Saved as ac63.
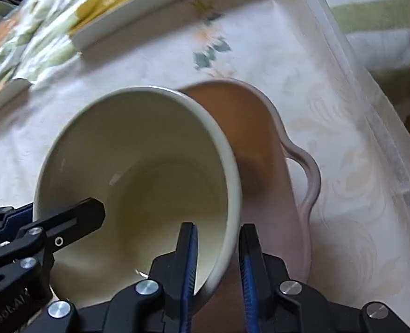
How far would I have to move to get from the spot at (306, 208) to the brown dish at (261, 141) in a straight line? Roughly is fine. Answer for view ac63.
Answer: 4 cm.
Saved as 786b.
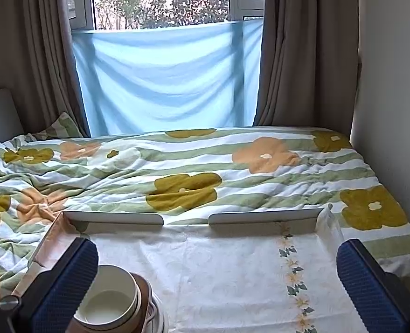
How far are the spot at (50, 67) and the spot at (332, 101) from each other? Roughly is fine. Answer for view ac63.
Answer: 76 cm.
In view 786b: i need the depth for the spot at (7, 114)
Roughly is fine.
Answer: 153 cm.
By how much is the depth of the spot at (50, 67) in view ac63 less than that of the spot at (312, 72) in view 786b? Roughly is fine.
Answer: 88 cm.
